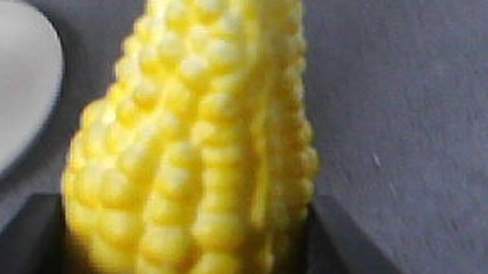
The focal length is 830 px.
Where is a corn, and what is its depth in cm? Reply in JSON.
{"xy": [190, 170], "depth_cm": 10.0}
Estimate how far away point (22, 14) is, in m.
0.658
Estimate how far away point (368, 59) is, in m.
0.548
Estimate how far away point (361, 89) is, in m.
0.535
